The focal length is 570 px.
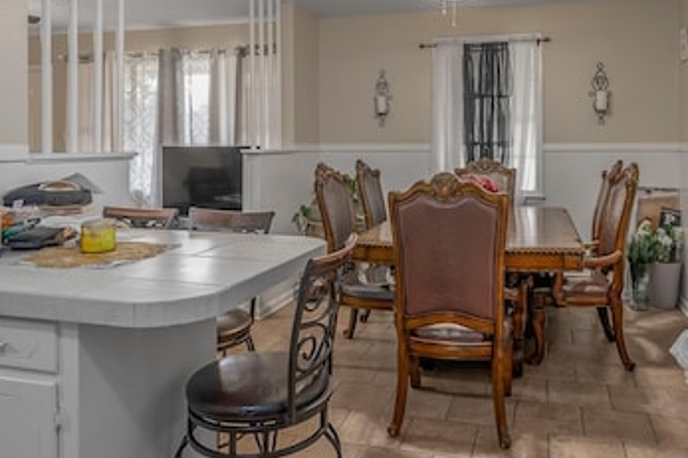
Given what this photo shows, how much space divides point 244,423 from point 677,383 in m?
2.55

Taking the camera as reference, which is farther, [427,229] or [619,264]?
[619,264]

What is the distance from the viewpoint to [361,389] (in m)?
3.14

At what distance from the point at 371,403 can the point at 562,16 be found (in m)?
3.77

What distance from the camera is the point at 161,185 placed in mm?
5358

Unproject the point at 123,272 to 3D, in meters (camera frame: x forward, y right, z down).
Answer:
(1.66, -0.60, 0.11)

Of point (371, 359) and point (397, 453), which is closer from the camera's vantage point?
point (397, 453)

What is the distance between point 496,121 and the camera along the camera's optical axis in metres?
5.05

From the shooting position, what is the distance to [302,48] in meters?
5.10

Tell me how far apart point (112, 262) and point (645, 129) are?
455 centimetres

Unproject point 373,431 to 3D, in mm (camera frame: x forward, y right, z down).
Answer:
(2687, 147, 893)

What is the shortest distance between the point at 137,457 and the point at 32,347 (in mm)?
436

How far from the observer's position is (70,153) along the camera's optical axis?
105 inches

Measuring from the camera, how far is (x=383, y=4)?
4.90 metres

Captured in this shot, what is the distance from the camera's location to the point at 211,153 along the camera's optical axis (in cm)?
493

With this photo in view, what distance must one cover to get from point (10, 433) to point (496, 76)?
4.54m

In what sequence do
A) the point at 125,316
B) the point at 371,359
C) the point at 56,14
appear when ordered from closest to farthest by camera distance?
the point at 125,316
the point at 371,359
the point at 56,14

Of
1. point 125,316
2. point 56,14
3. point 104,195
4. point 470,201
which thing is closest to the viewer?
point 125,316

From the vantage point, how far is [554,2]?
187 inches

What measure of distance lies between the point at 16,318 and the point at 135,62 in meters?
5.20

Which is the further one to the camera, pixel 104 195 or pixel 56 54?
pixel 56 54

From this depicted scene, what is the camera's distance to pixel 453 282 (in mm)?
2459

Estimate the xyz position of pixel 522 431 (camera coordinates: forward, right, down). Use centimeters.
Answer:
(263, 81, 89)
